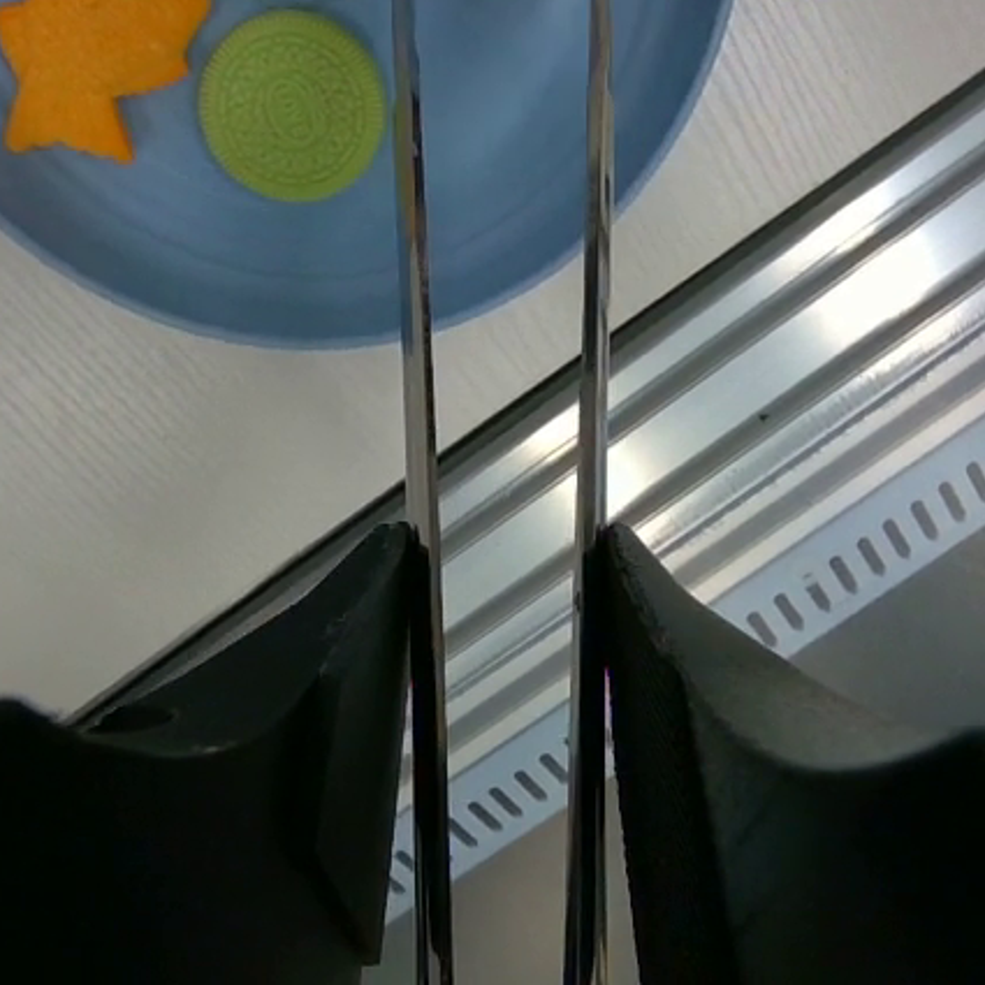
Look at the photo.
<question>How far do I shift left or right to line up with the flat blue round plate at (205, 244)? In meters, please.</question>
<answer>Left by 0.077 m.</answer>
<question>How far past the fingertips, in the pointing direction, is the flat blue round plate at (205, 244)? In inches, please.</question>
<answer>4.1 in.</answer>
